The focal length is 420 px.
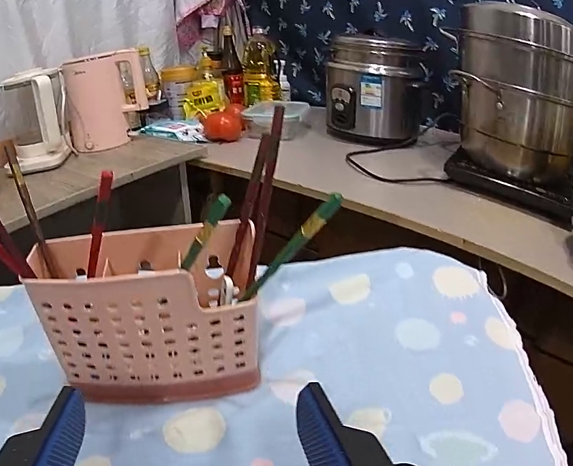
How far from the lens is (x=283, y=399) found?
35.6cm

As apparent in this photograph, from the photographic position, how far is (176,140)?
955 mm

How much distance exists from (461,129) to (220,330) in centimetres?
71.2

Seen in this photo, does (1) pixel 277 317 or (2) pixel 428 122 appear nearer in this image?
(1) pixel 277 317

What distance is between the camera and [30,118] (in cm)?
79.3

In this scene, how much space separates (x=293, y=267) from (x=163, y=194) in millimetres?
583

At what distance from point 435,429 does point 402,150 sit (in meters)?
0.777

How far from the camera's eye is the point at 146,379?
0.342 meters

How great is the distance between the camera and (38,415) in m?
0.320

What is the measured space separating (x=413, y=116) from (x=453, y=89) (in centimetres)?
24.3

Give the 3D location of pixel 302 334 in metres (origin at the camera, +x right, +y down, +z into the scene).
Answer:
(0.018, 0.104, 0.431)

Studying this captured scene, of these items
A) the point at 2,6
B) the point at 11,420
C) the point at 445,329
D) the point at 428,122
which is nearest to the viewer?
the point at 11,420

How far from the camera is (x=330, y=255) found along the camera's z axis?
0.913 m

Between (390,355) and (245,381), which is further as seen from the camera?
(390,355)

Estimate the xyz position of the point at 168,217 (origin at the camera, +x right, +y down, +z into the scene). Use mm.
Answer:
(-290, -41, 1023)

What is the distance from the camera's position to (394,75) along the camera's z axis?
91.4 centimetres

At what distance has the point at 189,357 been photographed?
1.106ft

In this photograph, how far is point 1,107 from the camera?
831 millimetres

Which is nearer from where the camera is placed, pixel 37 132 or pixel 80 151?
pixel 37 132

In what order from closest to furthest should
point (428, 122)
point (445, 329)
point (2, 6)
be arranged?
point (445, 329) < point (2, 6) < point (428, 122)

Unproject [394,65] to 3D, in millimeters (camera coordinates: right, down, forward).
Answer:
(265, -389, 915)

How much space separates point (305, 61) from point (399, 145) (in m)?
0.562

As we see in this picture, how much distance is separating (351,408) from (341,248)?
21.36 inches
